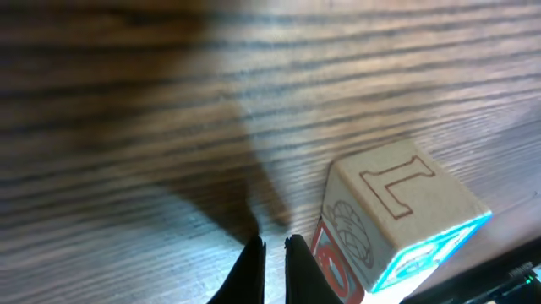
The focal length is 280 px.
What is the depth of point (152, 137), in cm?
5.2
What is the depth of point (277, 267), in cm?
11.8
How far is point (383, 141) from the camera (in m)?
0.08
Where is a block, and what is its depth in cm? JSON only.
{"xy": [402, 214], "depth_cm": 6.7}
